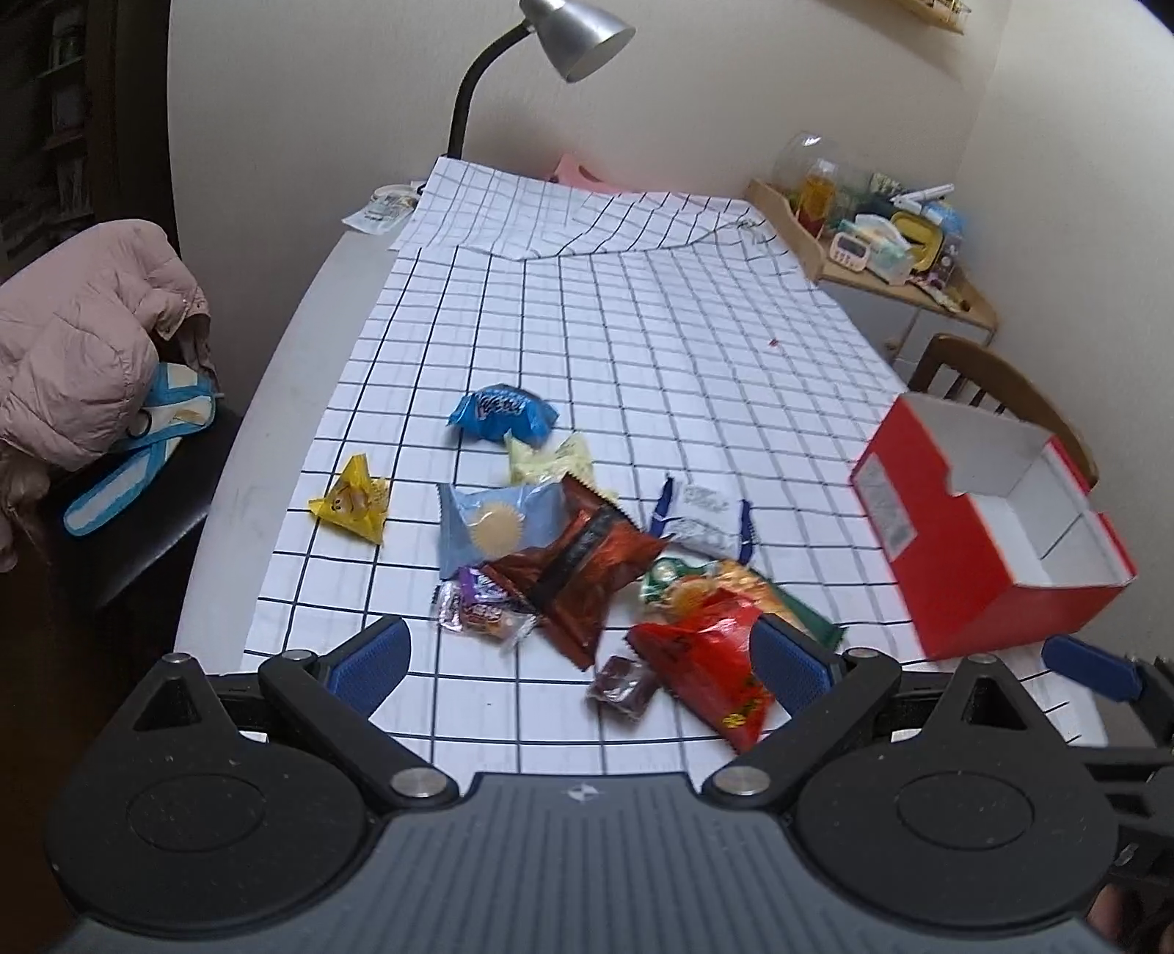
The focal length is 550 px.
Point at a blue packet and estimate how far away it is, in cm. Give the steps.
Pixel: (491, 412)
Opposite edges: (460, 401), (552, 427)
Span in the image = √((552 − 460)² + (427 − 401)²) = 96 px
Actual span ≈ 7.7 cm
Distance from the camera = focal length × actual span / span in the image = 550 × 7.7 / 96 = 44.1 cm
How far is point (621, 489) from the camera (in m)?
0.436
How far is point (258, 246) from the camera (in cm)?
95.8
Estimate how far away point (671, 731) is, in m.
0.302
